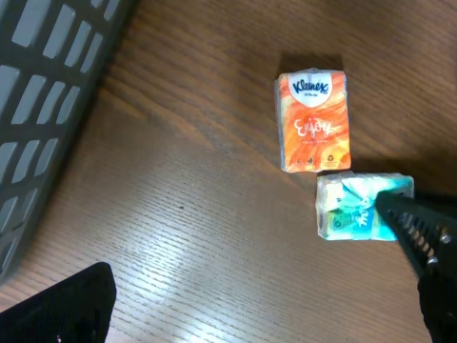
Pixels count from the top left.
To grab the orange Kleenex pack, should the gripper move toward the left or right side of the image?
Right.

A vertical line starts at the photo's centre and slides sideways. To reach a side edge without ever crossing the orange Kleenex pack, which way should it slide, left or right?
Left.

